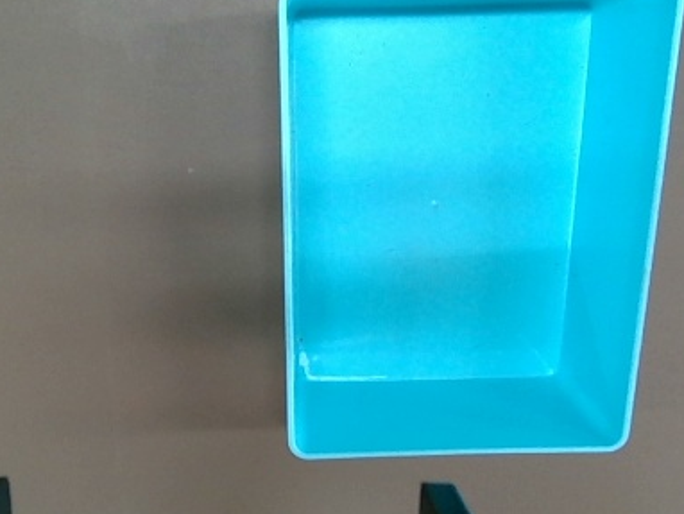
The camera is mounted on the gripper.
Question: In gripper-forward terms, how far away is the teal bin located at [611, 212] from the tips (m)? Digits only.
Answer: 0.329

Question: How far must the end effector travel sideways and vertically to aim directly at the teal bin (m)? Digits only. Count right and down as positive.
Answer: 0.257, -0.047

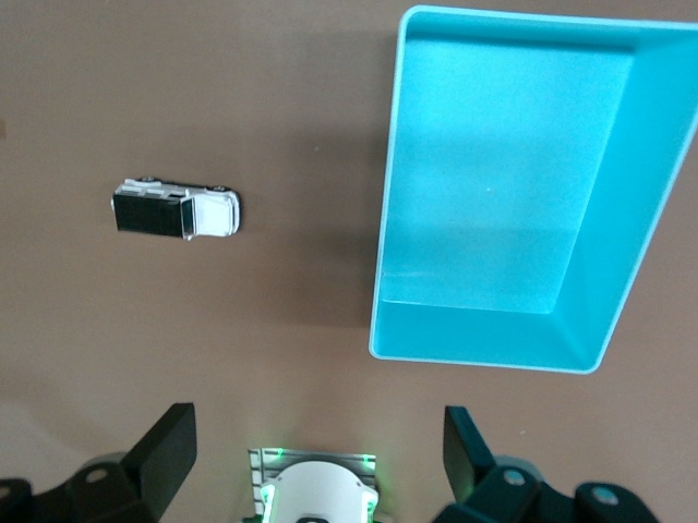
Question: In gripper-forward terms, how far away is the jeep from the tips (m)? Digits only.
Answer: 0.287

Question: How far must the end effector travel sideways and vertically to aim directly at the jeep (m)? Digits only. Count right and down as positive.
Answer: -0.169, -0.081

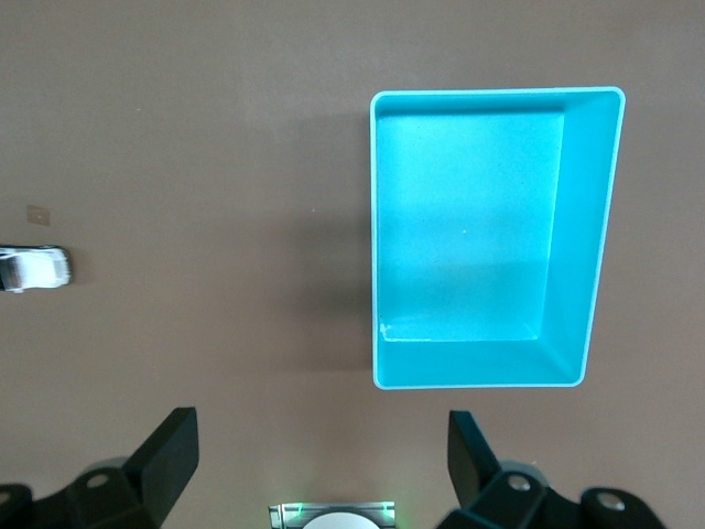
Question: In gripper-forward terms, how far away is the bin located at [484, 236] from the tips (m)? Digits only.
Answer: 0.382

Question: How far must the end effector travel sideways and vertically to aim directly at the bin located at [484, 236] (m)? Digits only. Count right and down as positive.
Answer: 0.177, -0.053

